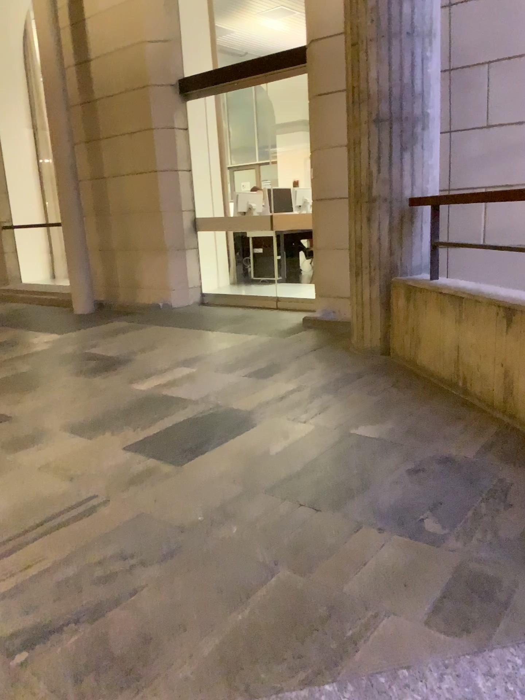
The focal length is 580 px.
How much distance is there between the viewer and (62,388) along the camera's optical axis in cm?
329

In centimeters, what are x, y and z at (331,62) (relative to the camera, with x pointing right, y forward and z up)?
(51, 424, 203)

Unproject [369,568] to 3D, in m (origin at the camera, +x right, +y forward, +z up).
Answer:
(0.28, 1.50, -0.58)

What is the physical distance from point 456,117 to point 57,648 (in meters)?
3.87

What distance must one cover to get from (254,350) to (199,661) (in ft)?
9.00

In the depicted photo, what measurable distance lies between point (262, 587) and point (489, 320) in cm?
163

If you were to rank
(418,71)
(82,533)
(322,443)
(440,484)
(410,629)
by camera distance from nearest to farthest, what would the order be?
(410,629)
(82,533)
(440,484)
(322,443)
(418,71)

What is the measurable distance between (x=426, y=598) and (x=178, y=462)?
112cm

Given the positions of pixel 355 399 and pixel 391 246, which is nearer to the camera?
pixel 355 399

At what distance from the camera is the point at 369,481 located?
1.98 m

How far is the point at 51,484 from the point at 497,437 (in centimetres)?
169

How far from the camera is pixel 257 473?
2088mm

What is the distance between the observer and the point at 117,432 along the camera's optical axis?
257cm

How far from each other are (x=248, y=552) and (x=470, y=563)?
1.91 ft

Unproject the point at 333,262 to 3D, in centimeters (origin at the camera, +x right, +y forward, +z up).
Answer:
(58, 463, 63)

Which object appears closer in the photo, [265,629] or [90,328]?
[265,629]

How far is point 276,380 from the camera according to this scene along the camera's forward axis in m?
3.20

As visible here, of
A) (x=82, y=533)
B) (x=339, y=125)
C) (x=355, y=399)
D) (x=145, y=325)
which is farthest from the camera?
(x=145, y=325)

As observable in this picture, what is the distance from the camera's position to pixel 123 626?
1.34 meters

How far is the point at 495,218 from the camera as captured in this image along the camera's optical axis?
3.70 metres

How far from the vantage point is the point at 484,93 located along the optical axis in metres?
3.78

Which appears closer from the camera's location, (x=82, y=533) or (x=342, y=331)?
(x=82, y=533)

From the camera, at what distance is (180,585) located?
1475mm
